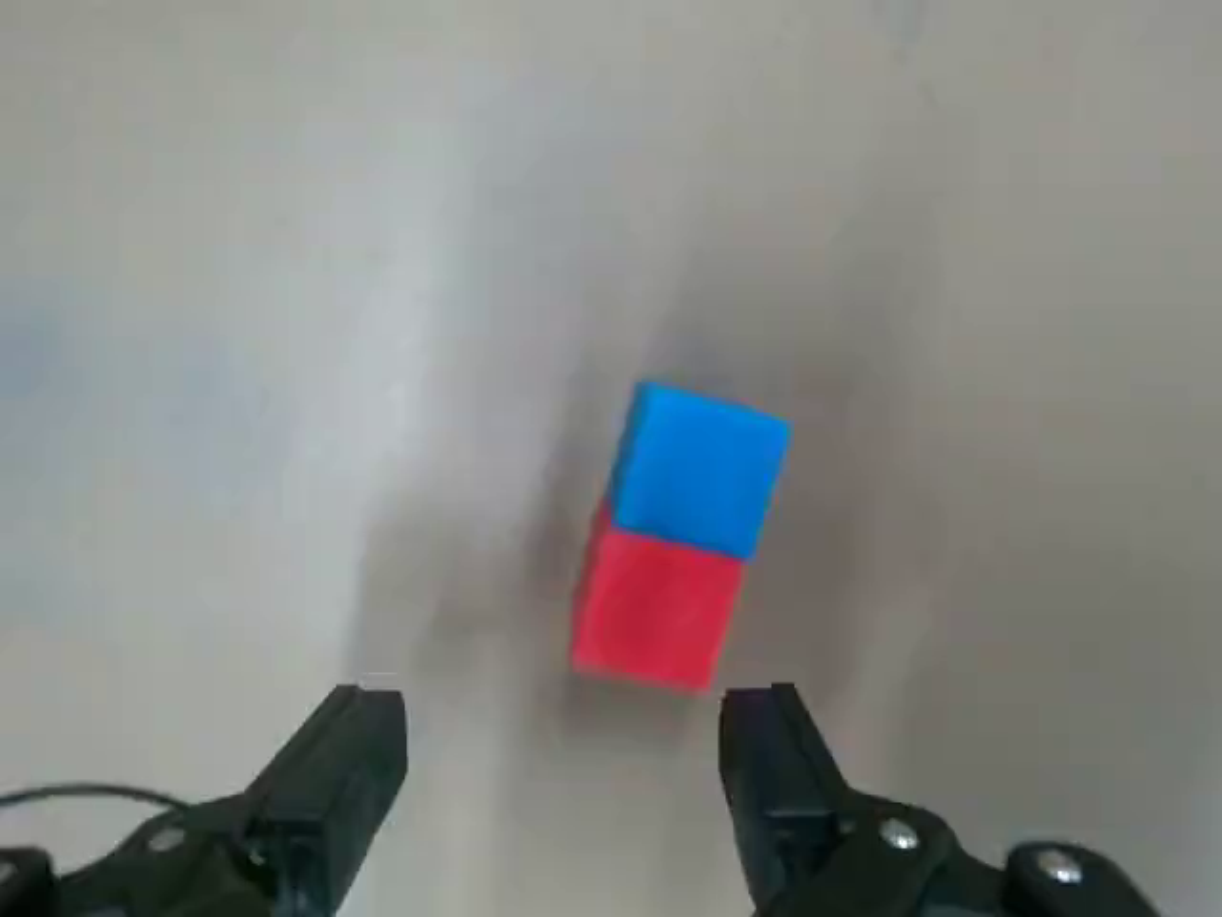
What is the distance between the camera and the blue magnetic block at (697, 467)?
Options: 173 mm | 724 mm | 449 mm | 279 mm
=> 173 mm
What is the distance between the camera and the red block at (655, 600)?
Options: 22 mm | 176 mm | 88 mm | 44 mm
=> 176 mm
Set the gripper width for the red block at (655, 600): how wide is it?
Options: 37 mm | 19 mm
=> 37 mm
